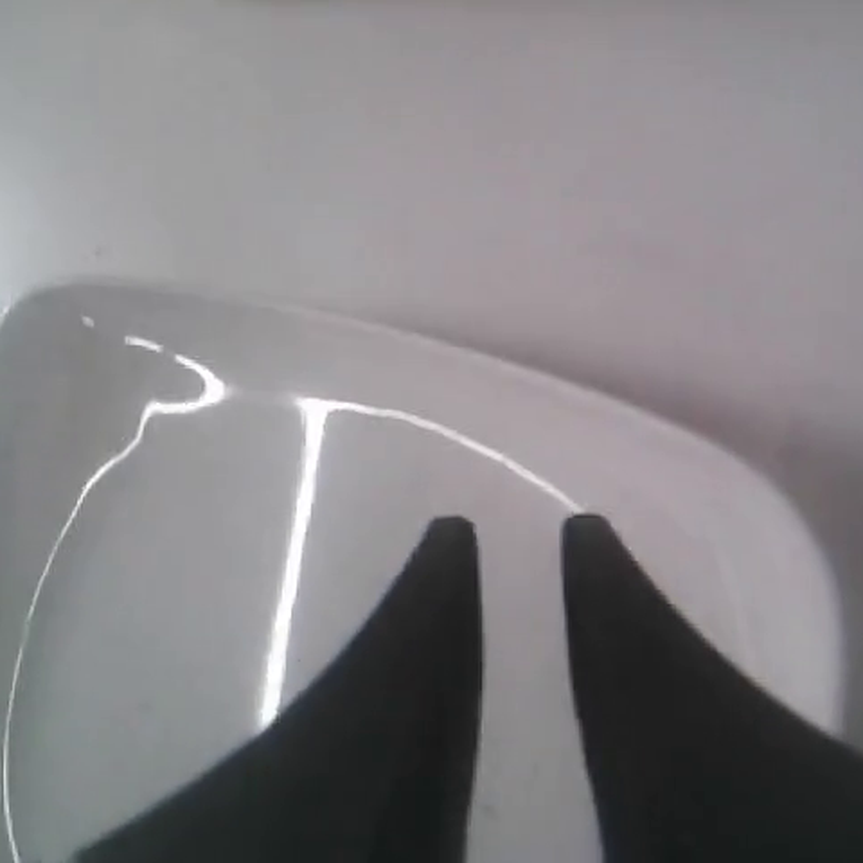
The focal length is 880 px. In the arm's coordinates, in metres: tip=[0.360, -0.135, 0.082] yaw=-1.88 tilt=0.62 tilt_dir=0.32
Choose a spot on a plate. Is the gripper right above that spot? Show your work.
Plate: pixel (180, 594)
Spot straight below the gripper: (641, 581)
Offset right in the picture ≈ -0.130 m
Offset up in the picture ≈ -0.009 m
Picture right, in the arm's axes = (cos(yaw), sin(yaw)) = (cos(-1.88), sin(-1.88)) = (-0.304, -0.953)
Picture up, in the arm's axes = (-sin(yaw), cos(yaw)) = (0.953, -0.304)
Move = offset right · picture right + offset up · picture up = -0.130 · (-0.304, -0.953) + (-0.009) · (0.953, -0.304) = (0.031, 0.127) m
Target = tip + move = (0.360, -0.135) + (0.031, 0.127) = (0.391, -0.008) m
Length of the move = √(0.031² + 0.127²) = 0.131 m
Lined up (within 0.02 m)? 0.131 ≥ 0.02, so no
